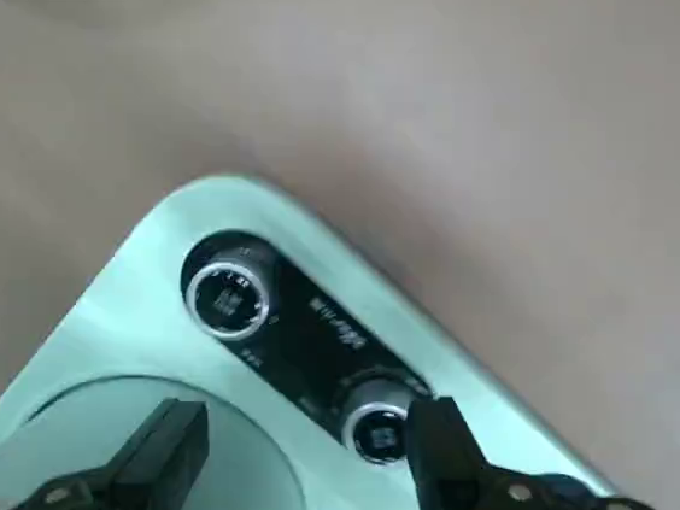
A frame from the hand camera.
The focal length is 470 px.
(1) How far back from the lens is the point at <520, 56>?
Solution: 23.1 centimetres.
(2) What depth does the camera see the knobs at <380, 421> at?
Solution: 19.2 centimetres.
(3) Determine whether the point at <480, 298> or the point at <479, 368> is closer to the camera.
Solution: The point at <479, 368>.
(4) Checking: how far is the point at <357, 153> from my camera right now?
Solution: 24.4 centimetres.
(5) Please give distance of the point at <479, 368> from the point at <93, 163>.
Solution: 22.3 centimetres.
